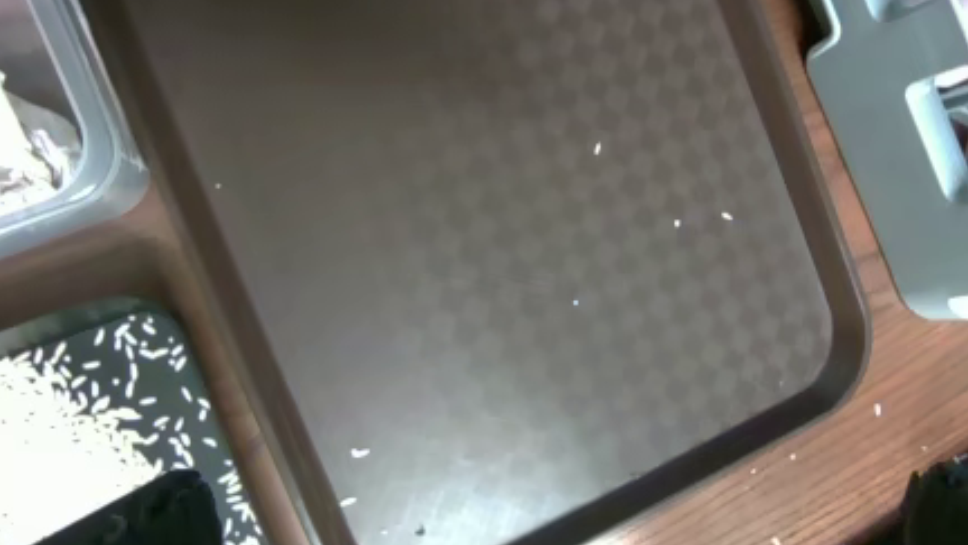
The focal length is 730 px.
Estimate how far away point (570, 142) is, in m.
0.363
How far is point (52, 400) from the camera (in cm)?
29.7
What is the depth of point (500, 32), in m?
0.356
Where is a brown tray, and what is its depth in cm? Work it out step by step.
Location: (433, 41)
Endpoints: (198, 244), (757, 20)
Size in pixels = sqrt((757 - 198)^2 + (244 - 20)^2) = 602 px
Actual size: about 29.8 cm
Distance = focal length * actual size / size in pixels = 730 * 29.8 / 602 = 36.1 cm
